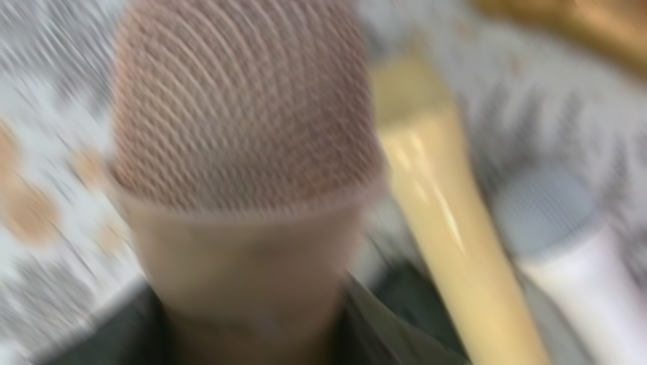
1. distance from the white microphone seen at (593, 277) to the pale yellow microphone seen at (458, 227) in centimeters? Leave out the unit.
6.2
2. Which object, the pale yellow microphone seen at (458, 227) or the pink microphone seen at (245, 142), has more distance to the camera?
pale yellow microphone
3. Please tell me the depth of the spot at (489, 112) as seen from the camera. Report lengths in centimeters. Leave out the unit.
31.8
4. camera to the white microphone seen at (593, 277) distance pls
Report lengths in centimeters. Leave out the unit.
27.8
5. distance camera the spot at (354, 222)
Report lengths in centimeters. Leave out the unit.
10.0
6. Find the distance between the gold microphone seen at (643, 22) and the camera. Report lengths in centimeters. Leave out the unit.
28.9
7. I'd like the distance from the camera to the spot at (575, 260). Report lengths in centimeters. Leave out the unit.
27.5
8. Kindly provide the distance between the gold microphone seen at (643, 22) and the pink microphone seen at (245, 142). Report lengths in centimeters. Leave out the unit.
25.9
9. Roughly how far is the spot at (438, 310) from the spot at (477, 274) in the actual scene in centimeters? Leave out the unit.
2.9
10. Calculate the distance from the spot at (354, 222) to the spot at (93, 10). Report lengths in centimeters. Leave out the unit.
25.1
